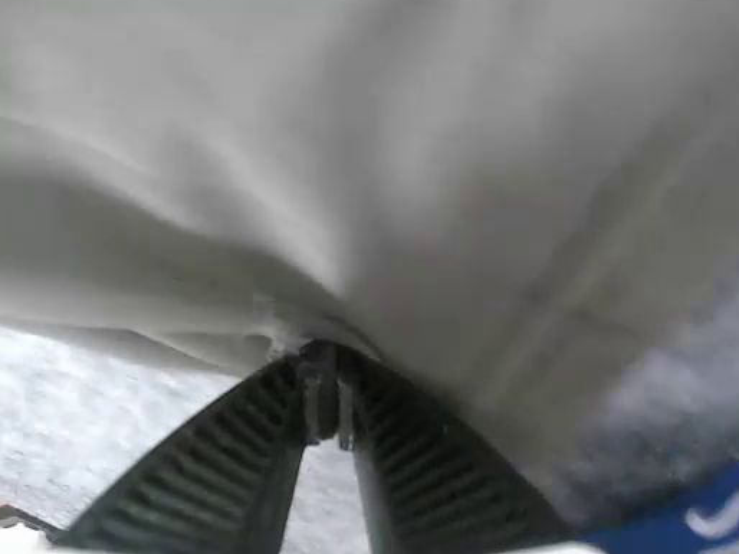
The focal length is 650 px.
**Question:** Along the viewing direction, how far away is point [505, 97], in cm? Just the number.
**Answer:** 9.3

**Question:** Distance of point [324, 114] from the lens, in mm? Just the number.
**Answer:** 101

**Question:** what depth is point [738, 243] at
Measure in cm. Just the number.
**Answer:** 9.7

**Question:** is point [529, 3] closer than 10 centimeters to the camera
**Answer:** Yes.

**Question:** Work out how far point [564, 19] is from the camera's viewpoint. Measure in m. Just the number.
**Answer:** 0.083

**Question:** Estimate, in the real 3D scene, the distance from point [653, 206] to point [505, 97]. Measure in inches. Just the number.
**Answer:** 1.1

